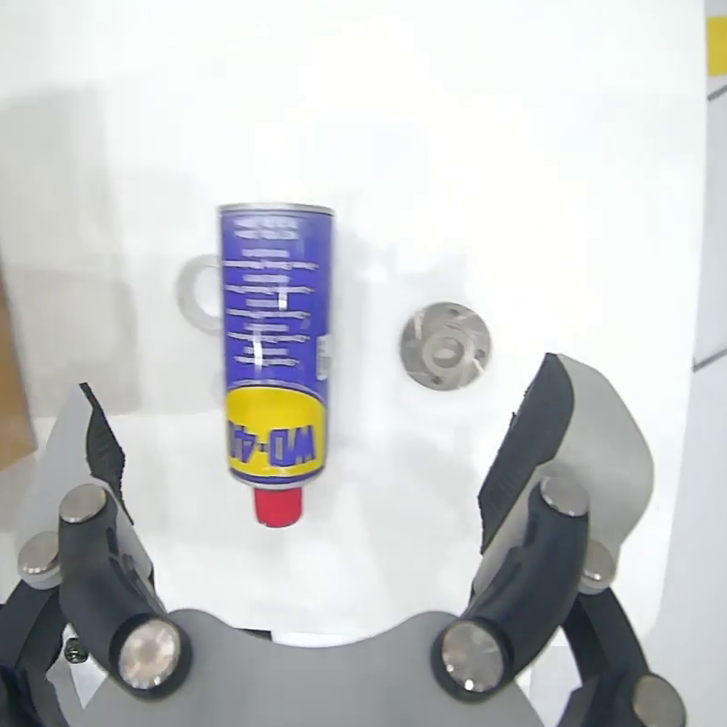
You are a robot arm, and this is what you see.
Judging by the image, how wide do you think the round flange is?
0.056 meters.
